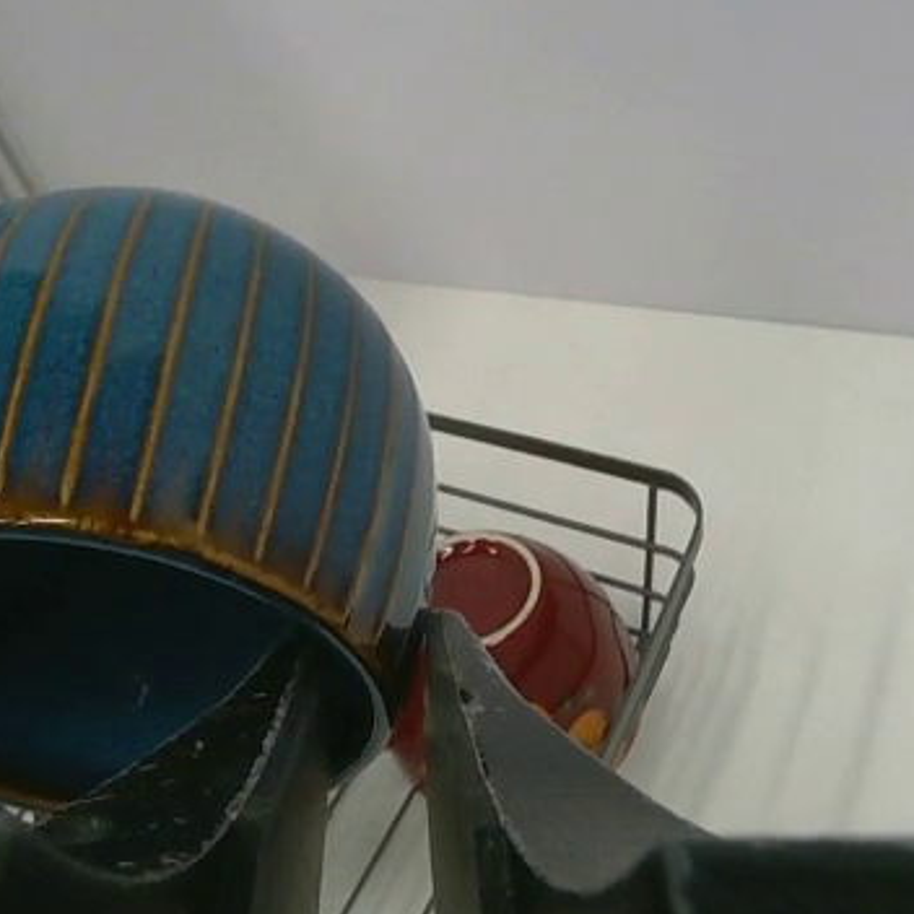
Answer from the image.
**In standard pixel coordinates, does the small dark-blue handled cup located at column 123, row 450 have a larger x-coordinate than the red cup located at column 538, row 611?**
no

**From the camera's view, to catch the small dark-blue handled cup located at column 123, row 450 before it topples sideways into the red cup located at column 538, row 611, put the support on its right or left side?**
right

